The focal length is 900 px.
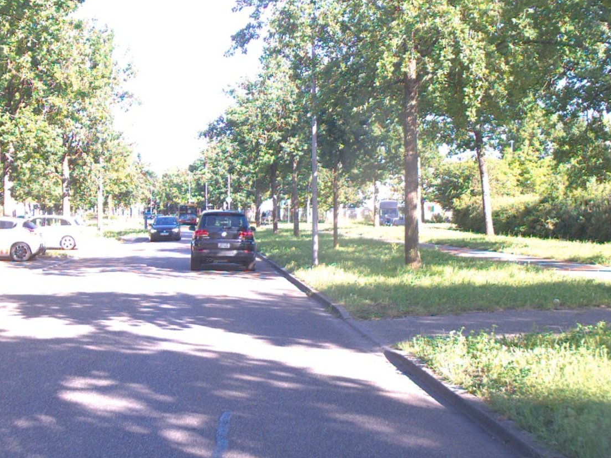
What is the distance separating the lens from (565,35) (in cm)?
1911

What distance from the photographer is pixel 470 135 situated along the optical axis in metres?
40.3

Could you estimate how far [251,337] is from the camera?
1122 cm

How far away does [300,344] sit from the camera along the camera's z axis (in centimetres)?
1059

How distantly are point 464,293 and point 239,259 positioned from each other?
36.9ft

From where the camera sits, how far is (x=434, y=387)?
8325mm

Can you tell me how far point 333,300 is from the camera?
15066 mm

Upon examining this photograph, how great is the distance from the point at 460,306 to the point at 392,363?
179 inches

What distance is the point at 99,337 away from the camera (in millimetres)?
11092

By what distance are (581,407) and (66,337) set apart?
689 cm

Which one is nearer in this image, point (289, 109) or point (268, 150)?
point (289, 109)

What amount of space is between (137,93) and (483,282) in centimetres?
3602

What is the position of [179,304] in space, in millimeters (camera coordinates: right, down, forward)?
(-2107, 1209, 14977)

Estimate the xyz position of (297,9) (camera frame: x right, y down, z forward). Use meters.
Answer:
(-0.15, -3.99, 17.08)

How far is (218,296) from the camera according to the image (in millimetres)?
16549

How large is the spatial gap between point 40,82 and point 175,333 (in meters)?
22.9

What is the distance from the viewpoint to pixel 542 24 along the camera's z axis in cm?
2042

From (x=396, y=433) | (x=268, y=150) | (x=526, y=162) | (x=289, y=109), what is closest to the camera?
(x=396, y=433)

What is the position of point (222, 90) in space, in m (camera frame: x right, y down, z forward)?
(-5.10, -8.09, 54.96)

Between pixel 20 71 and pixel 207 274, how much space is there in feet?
43.4

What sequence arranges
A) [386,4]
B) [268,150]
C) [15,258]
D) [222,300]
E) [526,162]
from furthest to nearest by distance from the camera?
1. [526,162]
2. [268,150]
3. [15,258]
4. [386,4]
5. [222,300]

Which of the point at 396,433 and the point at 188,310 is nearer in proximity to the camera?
the point at 396,433

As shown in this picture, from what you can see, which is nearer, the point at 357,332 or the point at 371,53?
the point at 357,332
